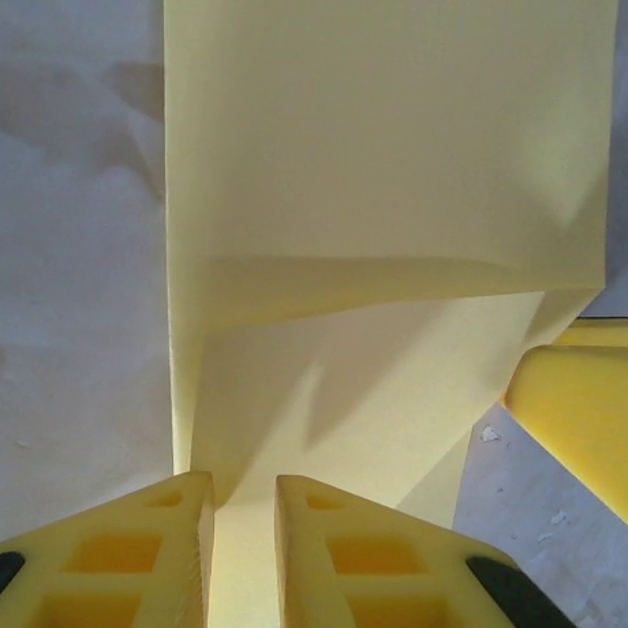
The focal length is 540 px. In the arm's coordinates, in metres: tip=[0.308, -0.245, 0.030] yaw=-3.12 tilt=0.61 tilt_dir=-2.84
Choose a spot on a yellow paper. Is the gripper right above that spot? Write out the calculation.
Yellow paper: at (388, 137)
Where the gripper would land: (231, 487)
Offset right in the image: about 0.040 m
Offset up in the image: about 0.061 m
Image right, in the arm's axes = (cos(yaw), sin(yaw)) = (cos(-3.12), sin(-3.12)) = (-1.000, -0.022)
Image up, in the arm's axes = (-sin(yaw), cos(yaw)) = (0.022, -1.000)
Move = offset right * image right + offset up * image up = 0.040 * (-1.000, -0.022) + 0.061 * (0.022, -1.000) = (-0.039, -0.062) m
Target = tip + move = (0.308, -0.245) + (-0.039, -0.062) = (0.269, -0.307) m
Distance to move = sqrt((-0.039)^2 + (-0.062)^2) = 0.073 m
Lined up (within 0.02 m)? 0.073 >= 0.02, so no
